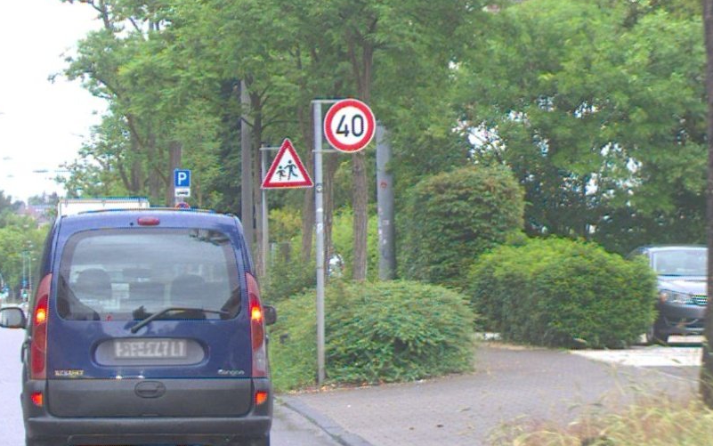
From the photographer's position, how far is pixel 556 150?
189 ft

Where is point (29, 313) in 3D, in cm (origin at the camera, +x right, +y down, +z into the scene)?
(-230, 64, 2139)

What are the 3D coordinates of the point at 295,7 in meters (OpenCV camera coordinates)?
(-0.71, -2.50, 35.76)

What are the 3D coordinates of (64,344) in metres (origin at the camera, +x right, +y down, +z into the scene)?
(-1.82, 0.76, 19.02)

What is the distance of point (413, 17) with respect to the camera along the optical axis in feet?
116

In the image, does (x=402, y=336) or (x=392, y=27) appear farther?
(x=392, y=27)

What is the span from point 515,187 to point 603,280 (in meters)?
12.5

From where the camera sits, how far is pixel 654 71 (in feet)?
187

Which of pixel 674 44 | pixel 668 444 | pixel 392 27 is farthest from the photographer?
pixel 674 44

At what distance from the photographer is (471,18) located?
36567 millimetres

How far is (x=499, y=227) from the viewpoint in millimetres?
53493

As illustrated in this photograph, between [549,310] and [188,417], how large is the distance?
2455 cm

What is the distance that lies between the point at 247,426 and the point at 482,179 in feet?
113

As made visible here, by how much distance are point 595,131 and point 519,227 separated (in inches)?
192

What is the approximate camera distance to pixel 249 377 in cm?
1897

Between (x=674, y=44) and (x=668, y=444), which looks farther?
(x=674, y=44)

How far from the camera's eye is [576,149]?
5860 cm

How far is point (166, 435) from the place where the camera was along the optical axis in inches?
747

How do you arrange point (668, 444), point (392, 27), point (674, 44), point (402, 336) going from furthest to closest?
point (674, 44) → point (392, 27) → point (402, 336) → point (668, 444)

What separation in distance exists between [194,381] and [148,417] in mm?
372

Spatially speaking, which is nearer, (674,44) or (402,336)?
(402,336)

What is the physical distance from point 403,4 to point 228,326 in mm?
16942

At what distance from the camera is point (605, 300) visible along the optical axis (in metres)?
40.8
